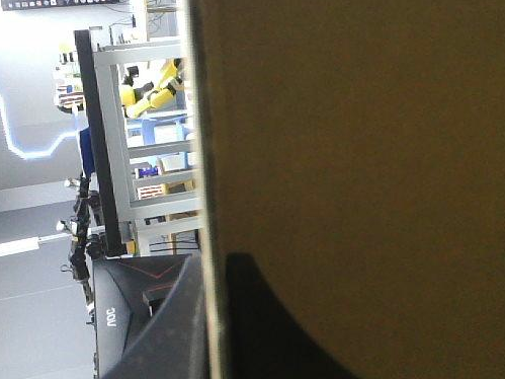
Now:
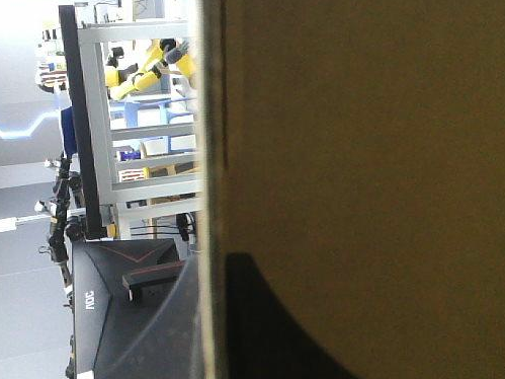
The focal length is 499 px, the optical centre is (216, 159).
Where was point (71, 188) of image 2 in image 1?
[91, 207]
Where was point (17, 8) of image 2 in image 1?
[35, 32]
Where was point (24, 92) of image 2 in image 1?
[44, 114]
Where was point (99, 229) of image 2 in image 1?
[119, 246]
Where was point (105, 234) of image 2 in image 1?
[125, 251]
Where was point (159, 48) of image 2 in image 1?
[173, 66]
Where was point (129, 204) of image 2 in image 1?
[147, 220]
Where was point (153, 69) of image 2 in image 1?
[168, 86]
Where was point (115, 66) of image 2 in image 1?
[131, 85]
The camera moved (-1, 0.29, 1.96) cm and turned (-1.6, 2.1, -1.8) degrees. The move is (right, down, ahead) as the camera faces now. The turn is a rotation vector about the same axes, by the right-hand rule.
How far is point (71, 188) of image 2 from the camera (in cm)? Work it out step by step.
In image 1: (91, 207)
Lens distortion: small
Without the rotation = (91, 207) rotated by (1.6, -2.1, 1.8) degrees = (70, 189)
Disparity in x = 70 - 71 = -1 px, too small to triangulate
Depth ≈ 215.1 cm
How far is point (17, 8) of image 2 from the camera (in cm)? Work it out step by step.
In image 1: (35, 32)
Lens distortion: small
Without the rotation = (35, 32) rotated by (1.6, -2.1, 1.8) degrees = (17, 9)
Disparity in y = 9 - 8 = 1 px, too small to triangulate
Depth ≈ 527.1 cm
